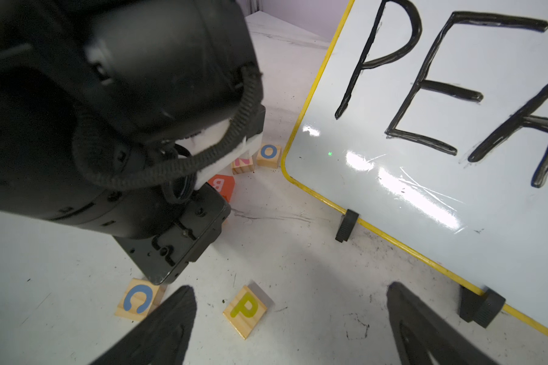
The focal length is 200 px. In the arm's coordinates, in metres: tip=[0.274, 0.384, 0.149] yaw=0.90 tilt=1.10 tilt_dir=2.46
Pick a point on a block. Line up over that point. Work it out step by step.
Block: pixel (244, 311)
Spot straight below the gripper: (285, 319)
Offset right in the image ≈ -0.039 m
Offset up in the image ≈ 0.004 m
Image right, in the arm's axes = (cos(yaw), sin(yaw)) = (cos(0.90), sin(0.90)) = (0.622, 0.783)
Image up, in the arm's axes = (-sin(yaw), cos(yaw)) = (-0.783, 0.622)
Move = offset right × image right + offset up × image up = -0.039 × (0.622, 0.783) + 0.004 × (-0.783, 0.622) = (-0.027, -0.028) m
Goal = tip + move = (0.274, 0.384) + (-0.027, -0.028) = (0.247, 0.356) m
Length of the move = √((-0.027)² + (-0.028)²) = 0.039 m
Lined up to begin with (within 0.02 m)? 0.039 ≥ 0.02, so no
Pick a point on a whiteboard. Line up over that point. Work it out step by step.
Whiteboard: pixel (469, 213)
Spot straight below the gripper: (285, 319)
Offset right in the image ≈ 0.173 m
Offset up in the image ≈ 0.077 m
Image right, in the arm's axes = (cos(yaw), sin(yaw)) = (cos(0.90), sin(0.90)) = (0.622, 0.783)
Image up, in the arm's axes = (-sin(yaw), cos(yaw)) = (-0.783, 0.622)
Move = offset right × image right + offset up × image up = 0.173 × (0.622, 0.783) + 0.077 × (-0.783, 0.622) = (0.047, 0.183) m
Goal = tip + move = (0.274, 0.384) + (0.047, 0.183) = (0.321, 0.567) m
Length of the move = √(0.047² + 0.183²) = 0.189 m
Lined up to begin with (within 0.02 m)? 0.189 ≥ 0.02, so no
